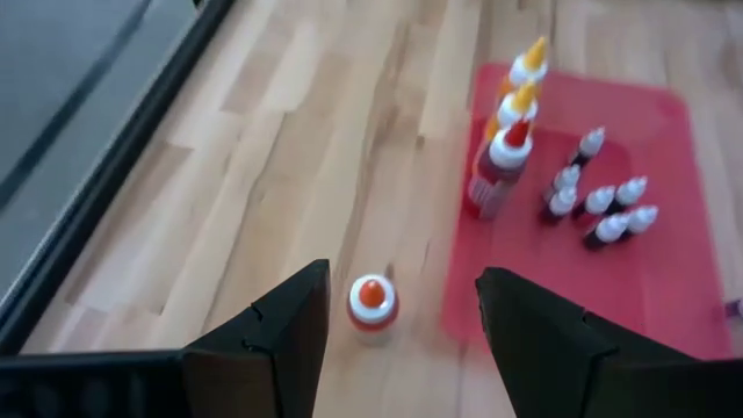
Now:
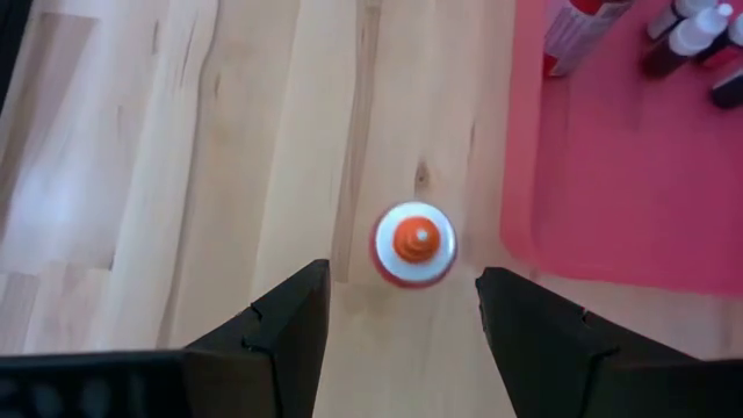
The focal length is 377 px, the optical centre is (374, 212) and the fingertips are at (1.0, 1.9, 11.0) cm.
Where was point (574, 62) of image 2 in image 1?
[493, 211]
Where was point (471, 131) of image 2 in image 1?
[427, 246]
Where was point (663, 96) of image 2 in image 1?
[553, 238]
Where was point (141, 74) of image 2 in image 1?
[212, 186]
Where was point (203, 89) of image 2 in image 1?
[251, 200]
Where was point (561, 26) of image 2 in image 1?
[479, 189]
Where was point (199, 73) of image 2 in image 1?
[250, 189]
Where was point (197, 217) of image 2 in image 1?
[230, 284]
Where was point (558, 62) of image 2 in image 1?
[482, 210]
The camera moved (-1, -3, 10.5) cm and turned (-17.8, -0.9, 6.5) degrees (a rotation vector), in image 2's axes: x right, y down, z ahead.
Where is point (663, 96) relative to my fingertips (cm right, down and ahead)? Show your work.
Same point in image 1: (553, 238)
Lens distortion: small
With the camera's turn undone = (553, 238) rotated by (17.8, 0.9, -6.5) degrees = (562, 97)
Disparity in x = 562 - 663 = -101 px
Pixels from centre = 562 - 374 = 188 px
Depth = (focal length × move right - pixels from centre × move ahead) / disparity = (377 × (-1) - 188 × 10.5) / (-101) = (-377 - 1974) / (-101) = -2351 / (-101) = 23.3 cm
Right of the camera ≈ 18.1 cm
Down from the camera ≈ -7.2 cm
From the fingertips = (right, down, depth) - fingertips = (18.1, -7.2, 23.3) - (1.0, 1.9, 11.0) = (17.1, -9.1, 12.3) cm
Between the fingers? no
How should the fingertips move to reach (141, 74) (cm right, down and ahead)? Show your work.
Same point in image 1: (212, 186)
Lens distortion: small
With the camera's turn undone = (212, 186) rotated by (17.8, 0.9, -6.5) degrees = (200, 83)
Disparity in x = 200 - 141 = 59 px
Pixels from centre = 200 - 374 = -174 px
Depth = (focal length × move right - pixels from centre × move ahead) / disparity = (377 × (-1) - (-174) × 10.5) / 59 = (-377 - (-1827)) / 59 = 1450 / 59 = 24.6 cm
Right of the camera ≈ -15.4 cm
Down from the camera ≈ -9.1 cm
From the fingertips = (right, down, depth) - fingertips = (-15.4, -9.1, 24.6) - (1.0, 1.9, 11.0) = (-16.4, -11.0, 13.6) cm
Between the fingers? no
